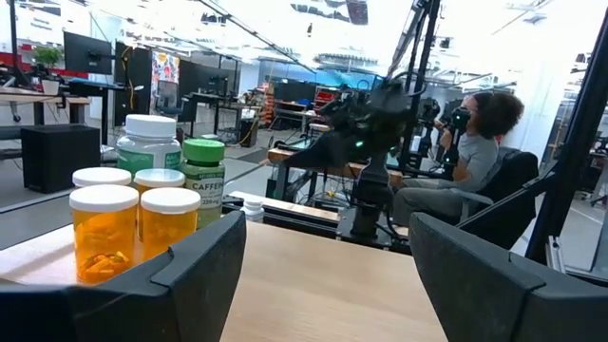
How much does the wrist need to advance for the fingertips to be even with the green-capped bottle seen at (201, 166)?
Looks like 215mm.
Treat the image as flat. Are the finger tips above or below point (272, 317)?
In the image, the finger tips are above point (272, 317).
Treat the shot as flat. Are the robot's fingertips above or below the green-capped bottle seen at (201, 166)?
In the shot, the robot's fingertips are below the green-capped bottle seen at (201, 166).
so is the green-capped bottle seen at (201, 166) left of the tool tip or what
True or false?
true
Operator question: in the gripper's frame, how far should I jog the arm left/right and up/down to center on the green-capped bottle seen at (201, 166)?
Go 122mm left and 50mm down.
